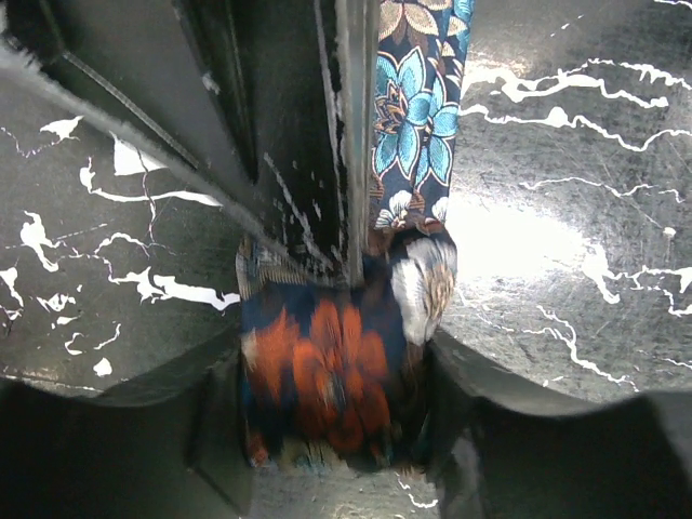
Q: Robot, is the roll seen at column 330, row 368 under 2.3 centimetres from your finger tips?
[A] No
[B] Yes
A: A
